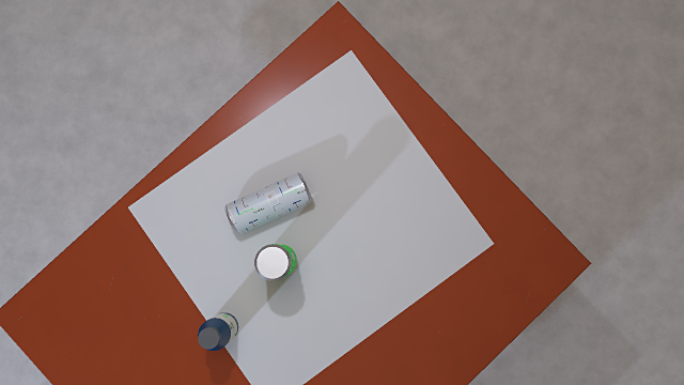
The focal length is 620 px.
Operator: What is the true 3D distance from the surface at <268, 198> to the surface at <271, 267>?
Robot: 0.134 meters
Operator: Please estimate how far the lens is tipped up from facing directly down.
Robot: 5 degrees
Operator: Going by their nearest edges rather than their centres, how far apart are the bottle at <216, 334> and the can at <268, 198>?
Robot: 0.129 meters
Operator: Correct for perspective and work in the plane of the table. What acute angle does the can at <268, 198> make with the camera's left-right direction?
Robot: 24 degrees
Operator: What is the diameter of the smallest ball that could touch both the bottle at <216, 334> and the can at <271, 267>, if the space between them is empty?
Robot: 0.091 meters
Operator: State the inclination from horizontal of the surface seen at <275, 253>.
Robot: 1 degree
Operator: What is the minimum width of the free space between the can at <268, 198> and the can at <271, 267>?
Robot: 0.038 meters
